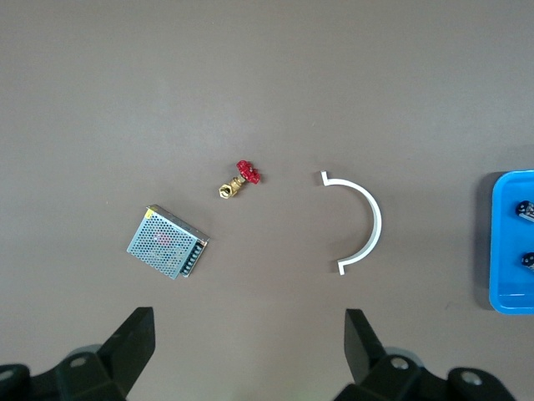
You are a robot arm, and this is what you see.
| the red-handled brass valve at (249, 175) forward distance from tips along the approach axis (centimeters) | 42 |
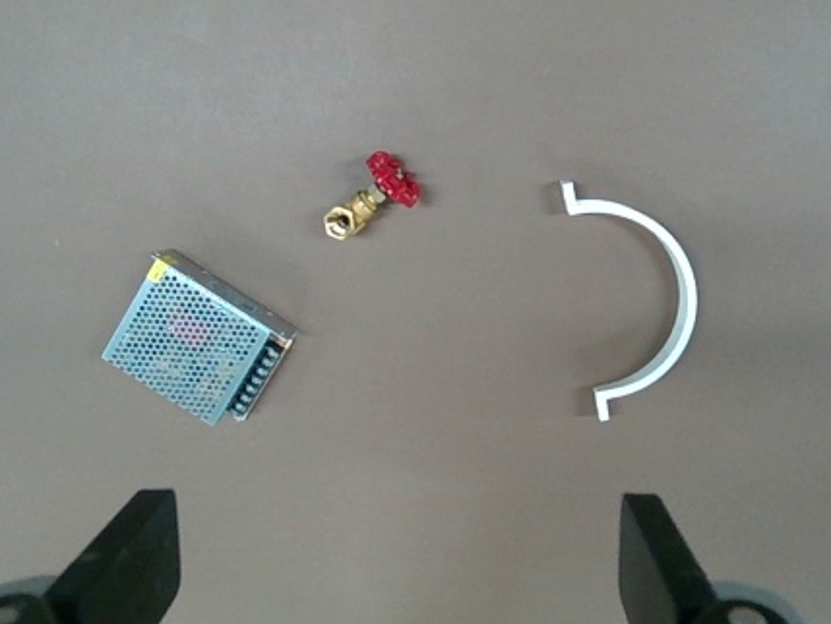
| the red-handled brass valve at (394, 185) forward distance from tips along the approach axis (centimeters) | 42 |
